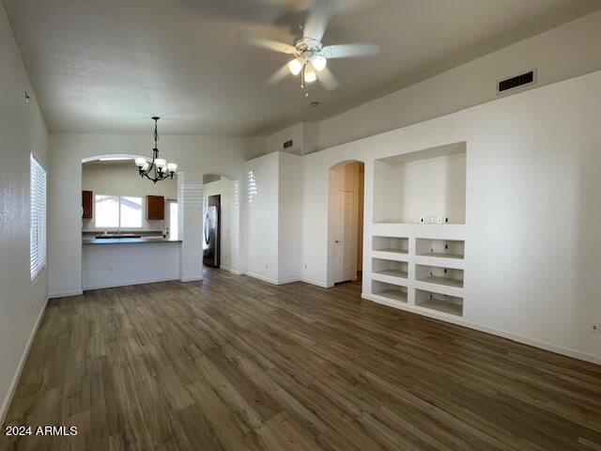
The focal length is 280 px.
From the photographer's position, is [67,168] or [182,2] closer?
[182,2]

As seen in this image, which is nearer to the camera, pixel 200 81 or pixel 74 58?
pixel 74 58

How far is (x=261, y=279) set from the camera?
652 centimetres

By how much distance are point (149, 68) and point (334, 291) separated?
4.57 metres

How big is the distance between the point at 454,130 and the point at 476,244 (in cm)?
157

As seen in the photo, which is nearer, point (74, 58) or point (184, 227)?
point (74, 58)

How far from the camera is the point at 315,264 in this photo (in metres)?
6.13

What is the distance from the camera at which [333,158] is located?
562 centimetres

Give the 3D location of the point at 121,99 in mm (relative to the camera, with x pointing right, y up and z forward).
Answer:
(-2517, 1777, 3961)

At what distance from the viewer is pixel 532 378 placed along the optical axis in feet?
8.36

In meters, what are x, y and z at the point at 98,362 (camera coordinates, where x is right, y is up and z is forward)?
(-2.00, -1.35, 2.79)

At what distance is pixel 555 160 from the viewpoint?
10.0ft

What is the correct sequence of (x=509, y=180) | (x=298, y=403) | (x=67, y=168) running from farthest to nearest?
(x=67, y=168) → (x=509, y=180) → (x=298, y=403)

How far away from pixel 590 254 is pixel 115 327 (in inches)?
217

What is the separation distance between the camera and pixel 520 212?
10.8 feet

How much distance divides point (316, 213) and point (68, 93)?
14.5 feet

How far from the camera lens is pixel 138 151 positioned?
5.81 m

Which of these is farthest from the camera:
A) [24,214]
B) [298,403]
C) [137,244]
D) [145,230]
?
[145,230]

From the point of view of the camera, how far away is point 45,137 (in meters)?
4.54

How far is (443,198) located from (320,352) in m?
3.15

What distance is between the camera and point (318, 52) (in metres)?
3.06

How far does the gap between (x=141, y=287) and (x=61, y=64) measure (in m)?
4.18

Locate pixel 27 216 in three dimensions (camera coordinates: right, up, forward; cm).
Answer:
(-290, 9, 300)
